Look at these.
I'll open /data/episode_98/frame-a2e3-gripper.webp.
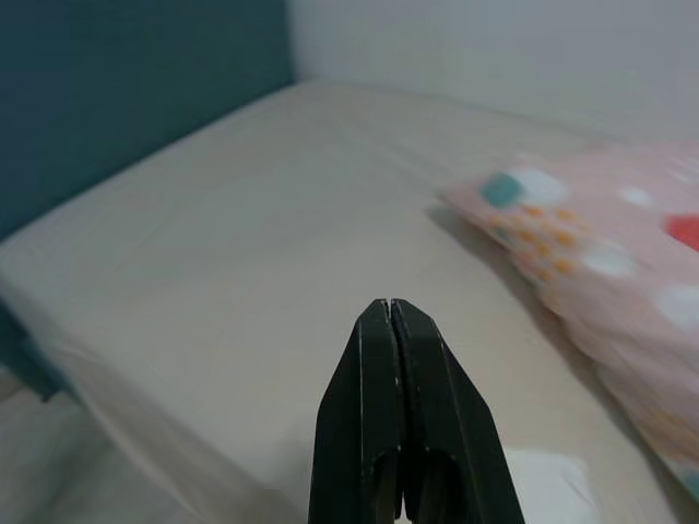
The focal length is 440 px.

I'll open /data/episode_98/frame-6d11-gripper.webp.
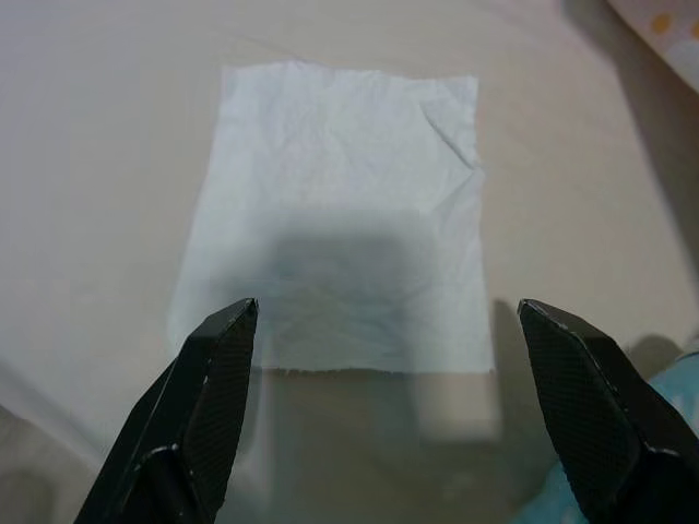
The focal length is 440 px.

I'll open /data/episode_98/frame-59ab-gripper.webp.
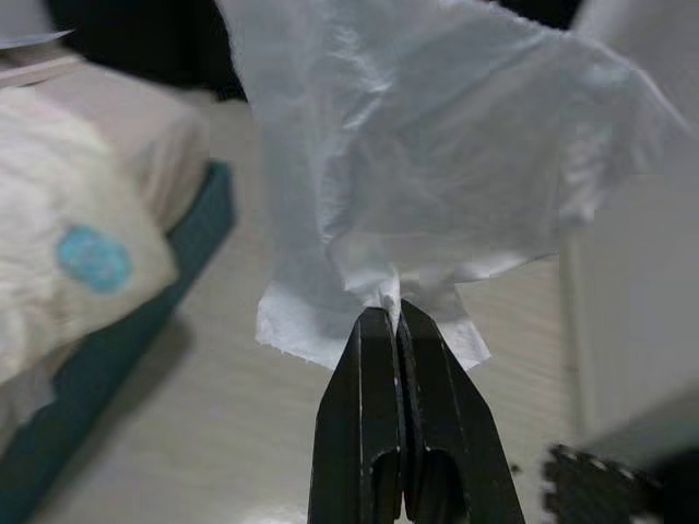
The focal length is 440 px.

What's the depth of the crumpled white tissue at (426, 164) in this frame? Approx. 3.7 in
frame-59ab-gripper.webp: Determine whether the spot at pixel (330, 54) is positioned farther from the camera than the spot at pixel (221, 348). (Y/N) N
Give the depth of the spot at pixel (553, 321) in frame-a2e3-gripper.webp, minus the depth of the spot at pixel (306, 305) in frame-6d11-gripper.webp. 13.7 in
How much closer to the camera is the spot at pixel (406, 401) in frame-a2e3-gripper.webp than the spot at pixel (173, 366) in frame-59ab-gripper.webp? 32.2 in
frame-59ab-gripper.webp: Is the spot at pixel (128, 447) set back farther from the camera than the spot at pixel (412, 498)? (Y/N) Y
